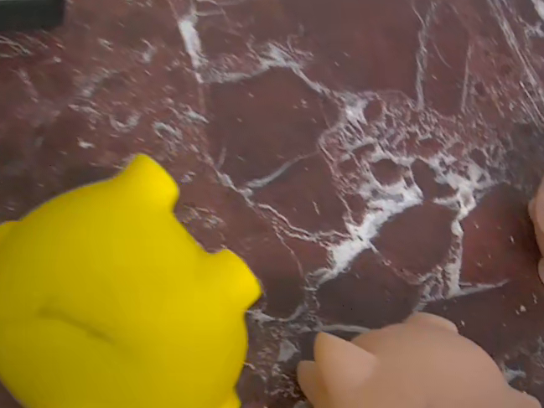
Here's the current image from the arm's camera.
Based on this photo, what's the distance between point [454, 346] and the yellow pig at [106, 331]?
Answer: I'd say 16.2 centimeters.
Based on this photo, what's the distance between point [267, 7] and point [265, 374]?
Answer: I'd say 24.8 centimeters.
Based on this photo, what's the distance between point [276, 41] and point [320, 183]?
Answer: I'd say 10.3 centimeters.
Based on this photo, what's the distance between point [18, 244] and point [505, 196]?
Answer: I'd say 35.4 centimeters.
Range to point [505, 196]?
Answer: Estimated at 43.8 centimeters.
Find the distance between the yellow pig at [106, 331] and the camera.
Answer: Maybe 20.4 centimeters.
